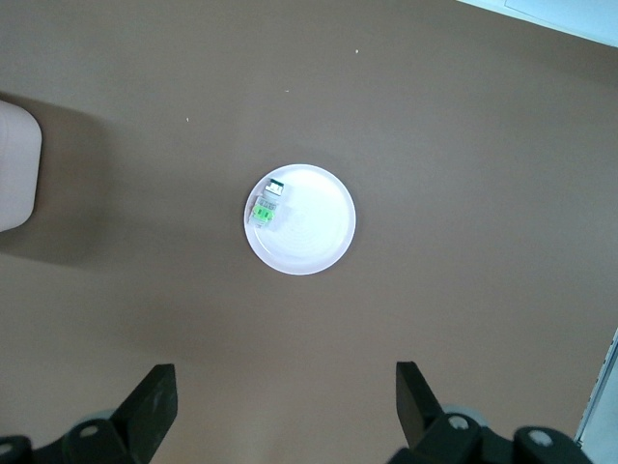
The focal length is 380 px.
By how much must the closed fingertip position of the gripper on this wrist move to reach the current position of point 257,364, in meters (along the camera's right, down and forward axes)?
(-0.087, 0.178, 0.511)

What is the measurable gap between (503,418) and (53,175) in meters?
0.919

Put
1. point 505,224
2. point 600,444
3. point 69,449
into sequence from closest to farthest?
point 69,449 < point 505,224 < point 600,444

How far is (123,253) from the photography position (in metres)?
0.635

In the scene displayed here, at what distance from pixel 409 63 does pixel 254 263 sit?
0.421 meters

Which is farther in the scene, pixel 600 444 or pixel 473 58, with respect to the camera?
pixel 600 444

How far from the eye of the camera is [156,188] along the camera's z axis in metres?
0.621

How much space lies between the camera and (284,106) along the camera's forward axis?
0.609m

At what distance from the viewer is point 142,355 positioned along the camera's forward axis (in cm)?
66.4

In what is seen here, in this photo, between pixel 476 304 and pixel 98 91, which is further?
pixel 476 304

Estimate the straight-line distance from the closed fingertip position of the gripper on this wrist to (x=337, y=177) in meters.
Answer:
0.494

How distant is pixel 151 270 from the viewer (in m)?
0.641

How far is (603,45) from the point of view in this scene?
0.612 metres

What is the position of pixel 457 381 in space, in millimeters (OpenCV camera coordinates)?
(273, 277, 695)

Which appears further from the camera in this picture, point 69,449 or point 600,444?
point 600,444

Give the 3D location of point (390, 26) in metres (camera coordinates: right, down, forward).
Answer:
(0.128, -0.332, 0.596)

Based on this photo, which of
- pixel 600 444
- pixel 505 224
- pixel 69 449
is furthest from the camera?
pixel 600 444

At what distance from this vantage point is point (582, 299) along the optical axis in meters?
0.680

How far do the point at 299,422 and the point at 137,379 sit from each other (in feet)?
1.008

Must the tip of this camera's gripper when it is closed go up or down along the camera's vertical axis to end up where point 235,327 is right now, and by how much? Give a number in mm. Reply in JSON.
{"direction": "down", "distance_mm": 106}

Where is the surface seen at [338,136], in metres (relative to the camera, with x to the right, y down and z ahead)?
(0.045, -0.160, 0.619)

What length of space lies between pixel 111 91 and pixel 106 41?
7.6 centimetres

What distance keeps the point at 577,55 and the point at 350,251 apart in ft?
1.635

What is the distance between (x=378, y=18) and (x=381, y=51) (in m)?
0.050

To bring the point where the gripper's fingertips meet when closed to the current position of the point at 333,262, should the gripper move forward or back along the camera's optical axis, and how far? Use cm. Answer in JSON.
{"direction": "forward", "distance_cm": 47.3}

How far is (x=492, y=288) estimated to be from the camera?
26.37 inches

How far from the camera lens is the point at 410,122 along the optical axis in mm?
620
